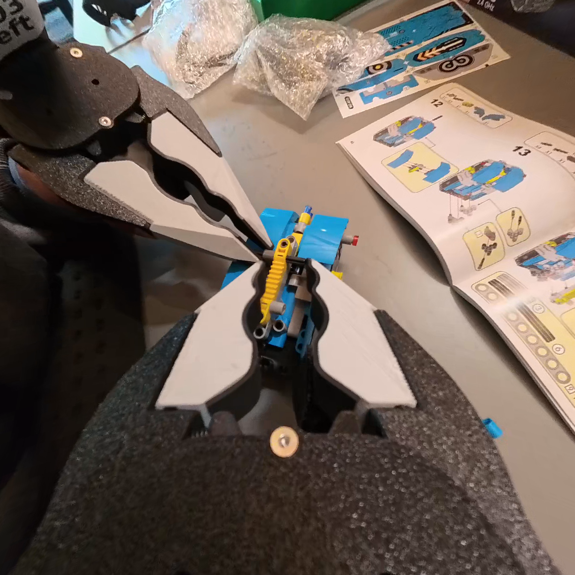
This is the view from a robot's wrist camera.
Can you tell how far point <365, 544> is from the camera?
That's 39 millimeters.

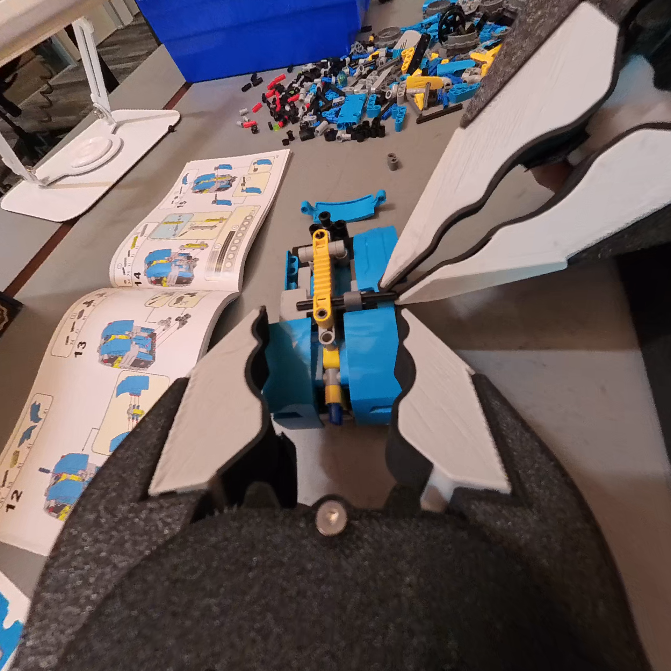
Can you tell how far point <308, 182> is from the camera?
That's 276 millimeters.

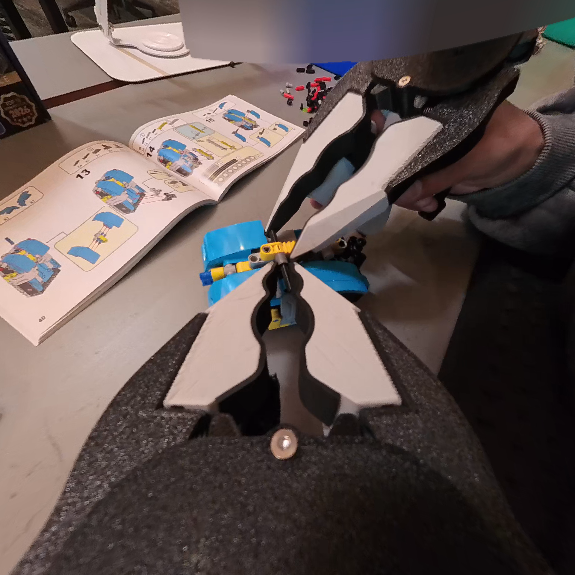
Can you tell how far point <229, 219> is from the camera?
That's 244 millimeters.

